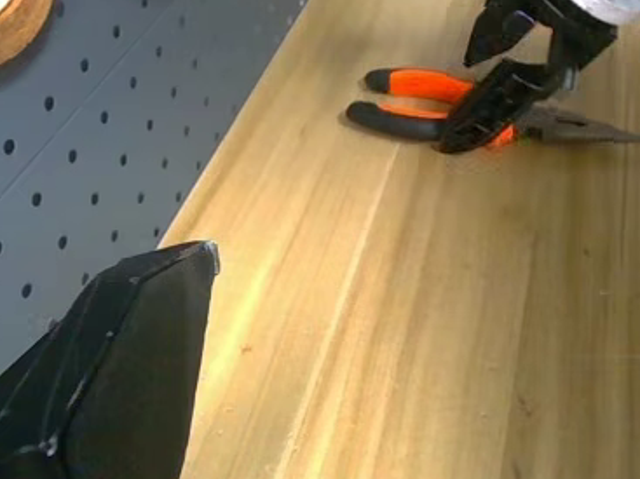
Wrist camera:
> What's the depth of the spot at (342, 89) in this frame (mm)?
407 mm
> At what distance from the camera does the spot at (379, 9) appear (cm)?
45.9 cm
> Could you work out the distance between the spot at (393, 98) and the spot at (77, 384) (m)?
0.349 m
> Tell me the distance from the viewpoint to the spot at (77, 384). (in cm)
6.8 cm
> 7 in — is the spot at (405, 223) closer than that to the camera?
no
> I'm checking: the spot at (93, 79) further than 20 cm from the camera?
yes
